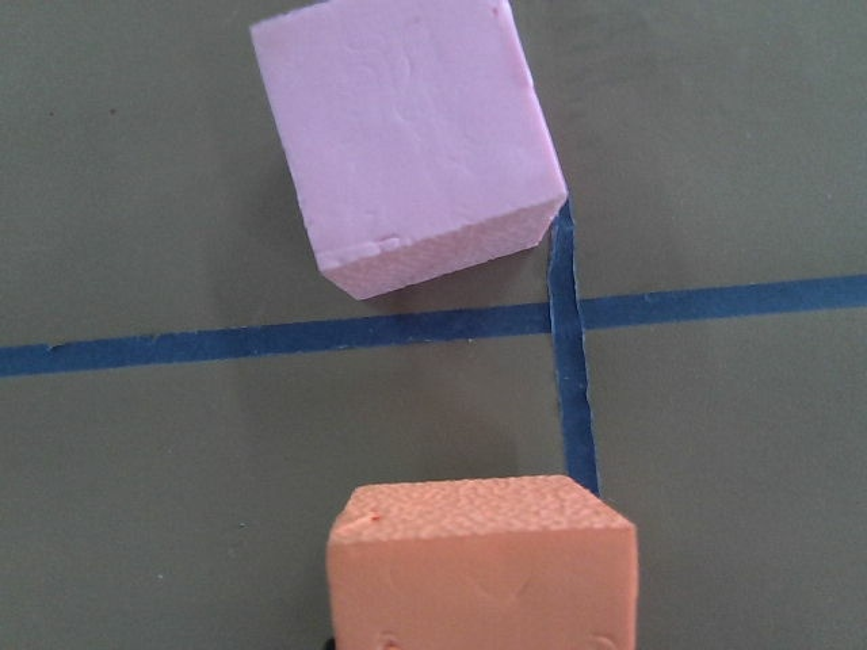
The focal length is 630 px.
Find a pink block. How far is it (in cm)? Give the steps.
Position in the image: (416, 138)
Opposite edges: (290, 166), (534, 92)
Size in the image = sqrt((534 - 290)^2 + (166 - 92)^2) = 255 px
Physical size ≈ 5.8 cm
Depth = focal length * physical size / size in the image = 630 * 5.8 / 255 = 14.3 cm
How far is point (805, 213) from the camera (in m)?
0.198
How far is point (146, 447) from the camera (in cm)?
19.8
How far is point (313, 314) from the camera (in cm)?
20.0
